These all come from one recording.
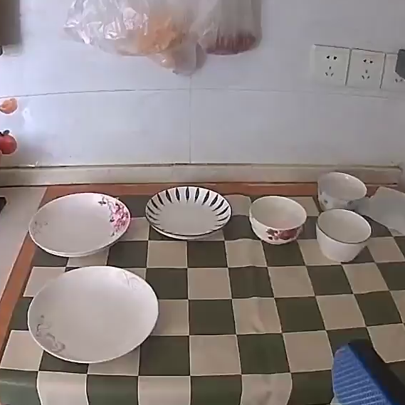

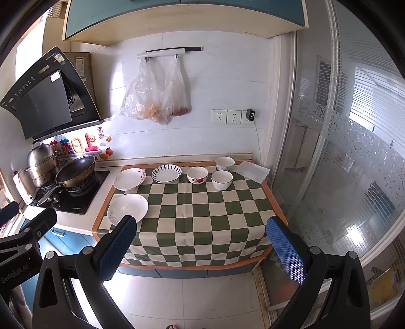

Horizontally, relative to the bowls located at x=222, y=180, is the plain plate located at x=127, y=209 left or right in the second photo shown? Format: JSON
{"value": "left"}
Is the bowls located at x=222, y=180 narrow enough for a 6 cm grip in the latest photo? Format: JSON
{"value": false}
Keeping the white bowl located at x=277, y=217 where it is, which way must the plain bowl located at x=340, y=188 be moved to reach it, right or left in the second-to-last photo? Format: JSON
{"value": "left"}
